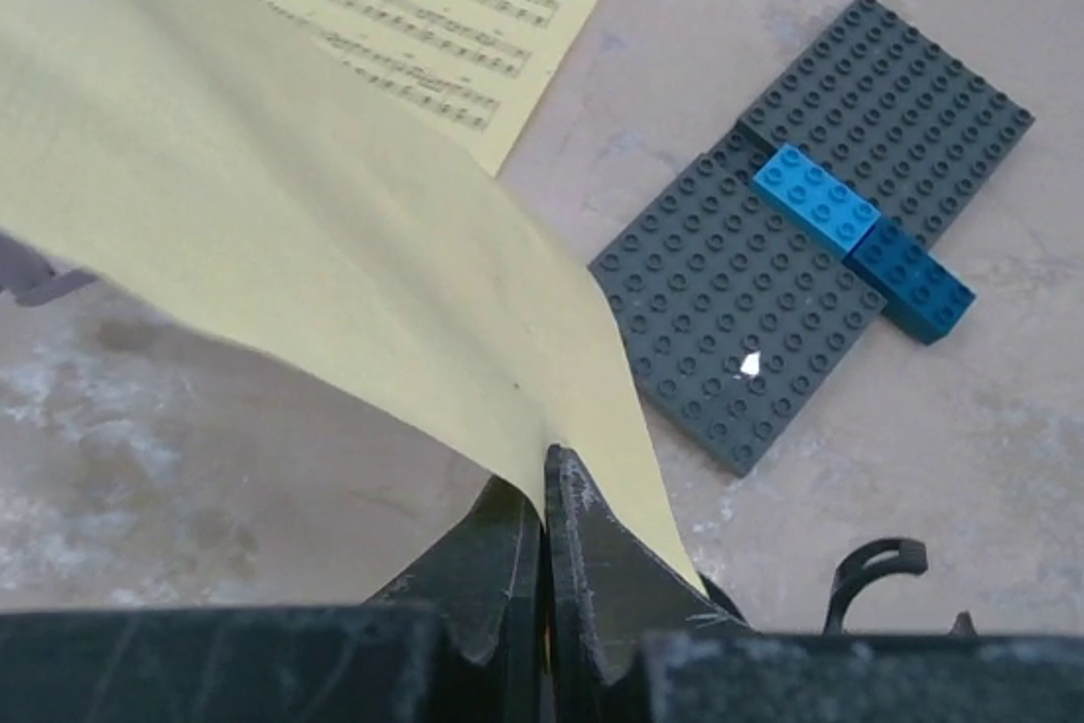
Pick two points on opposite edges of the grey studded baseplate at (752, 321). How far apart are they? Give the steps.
Actual size ~ 12.6 cm
Opposite edges: (643, 212), (817, 386)
Size in the image = sqrt((817 - 643)**2 + (386 - 212)**2) = 246 px
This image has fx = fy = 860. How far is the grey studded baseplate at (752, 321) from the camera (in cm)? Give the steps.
Distance from the camera = focal length * actual size / size in the image = 860 * 12.6 / 246 = 44.0 cm
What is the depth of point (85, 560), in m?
0.387
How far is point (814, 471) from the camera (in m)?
0.434
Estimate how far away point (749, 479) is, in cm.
42.9
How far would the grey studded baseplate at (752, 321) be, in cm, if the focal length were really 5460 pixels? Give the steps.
Distance from the camera = focal length * actual size / size in the image = 5460 * 12.6 / 246 = 279.7 cm
